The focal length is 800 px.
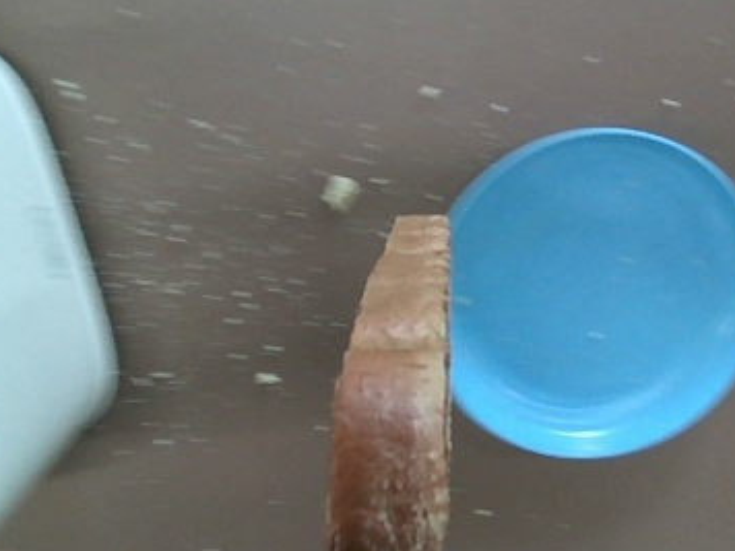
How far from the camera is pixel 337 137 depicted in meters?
0.447

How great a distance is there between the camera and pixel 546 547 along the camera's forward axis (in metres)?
0.519

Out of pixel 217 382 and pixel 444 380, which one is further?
pixel 217 382

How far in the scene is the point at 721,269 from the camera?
0.449 meters

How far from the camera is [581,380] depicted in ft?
1.572

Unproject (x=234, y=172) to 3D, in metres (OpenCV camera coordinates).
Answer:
(-0.073, -0.058, 0.454)

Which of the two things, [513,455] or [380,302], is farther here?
[513,455]

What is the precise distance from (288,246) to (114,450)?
169mm

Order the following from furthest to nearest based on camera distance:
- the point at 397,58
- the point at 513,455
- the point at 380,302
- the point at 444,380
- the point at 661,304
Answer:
1. the point at 513,455
2. the point at 661,304
3. the point at 397,58
4. the point at 380,302
5. the point at 444,380

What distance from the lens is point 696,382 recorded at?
46.6 cm

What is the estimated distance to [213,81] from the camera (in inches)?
17.34

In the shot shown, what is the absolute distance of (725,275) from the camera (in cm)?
44.9

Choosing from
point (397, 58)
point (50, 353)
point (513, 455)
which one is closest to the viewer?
point (50, 353)

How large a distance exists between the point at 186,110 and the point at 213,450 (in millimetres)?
206

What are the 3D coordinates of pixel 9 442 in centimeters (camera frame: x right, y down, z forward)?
(-15.2, 7.1, 35.6)

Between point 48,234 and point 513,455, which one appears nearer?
point 48,234

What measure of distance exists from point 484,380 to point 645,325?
10.2 cm

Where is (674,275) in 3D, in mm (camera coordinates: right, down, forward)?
(181, 0, 456)

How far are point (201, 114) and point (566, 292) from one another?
0.756 feet

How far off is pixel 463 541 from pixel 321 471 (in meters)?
0.104

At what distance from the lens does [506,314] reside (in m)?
0.467

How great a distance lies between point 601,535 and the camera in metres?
0.516

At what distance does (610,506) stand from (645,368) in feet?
0.330
